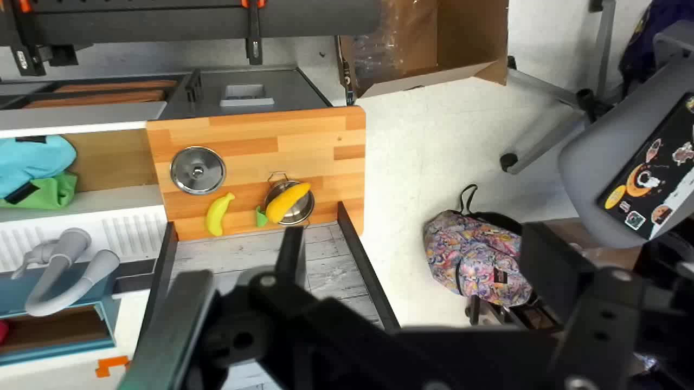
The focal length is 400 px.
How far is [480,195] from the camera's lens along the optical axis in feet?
5.120

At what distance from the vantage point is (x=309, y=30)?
53.5cm

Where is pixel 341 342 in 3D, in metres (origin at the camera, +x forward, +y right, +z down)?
(0.083, -0.001, 0.031)

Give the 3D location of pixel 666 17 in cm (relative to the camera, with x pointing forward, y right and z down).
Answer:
(119.0, 95.6, -53.3)

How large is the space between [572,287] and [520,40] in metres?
1.385

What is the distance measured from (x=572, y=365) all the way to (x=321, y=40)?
121.2 cm

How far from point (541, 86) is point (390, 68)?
492 millimetres

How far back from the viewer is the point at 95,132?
75.0 centimetres

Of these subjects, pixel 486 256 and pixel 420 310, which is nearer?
pixel 486 256

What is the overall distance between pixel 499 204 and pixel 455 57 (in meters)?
0.688

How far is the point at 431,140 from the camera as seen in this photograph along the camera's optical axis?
140.1 centimetres

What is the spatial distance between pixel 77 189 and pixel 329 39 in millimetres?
772

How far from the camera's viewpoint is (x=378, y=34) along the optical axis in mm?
1165

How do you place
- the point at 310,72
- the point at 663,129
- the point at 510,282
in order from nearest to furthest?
the point at 663,129
the point at 310,72
the point at 510,282

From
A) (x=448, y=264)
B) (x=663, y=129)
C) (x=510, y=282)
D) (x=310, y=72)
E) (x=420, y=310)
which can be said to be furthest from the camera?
(x=420, y=310)

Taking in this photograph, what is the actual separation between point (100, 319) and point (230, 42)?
79.2cm

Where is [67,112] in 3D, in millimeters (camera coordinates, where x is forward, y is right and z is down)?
(715, -502, -149)

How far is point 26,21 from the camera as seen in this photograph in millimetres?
441

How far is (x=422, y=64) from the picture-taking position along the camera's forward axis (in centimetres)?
125.2

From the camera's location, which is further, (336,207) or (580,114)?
(580,114)

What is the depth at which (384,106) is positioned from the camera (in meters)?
1.304

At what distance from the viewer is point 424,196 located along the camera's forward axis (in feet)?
4.926

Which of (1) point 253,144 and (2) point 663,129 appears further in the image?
(2) point 663,129
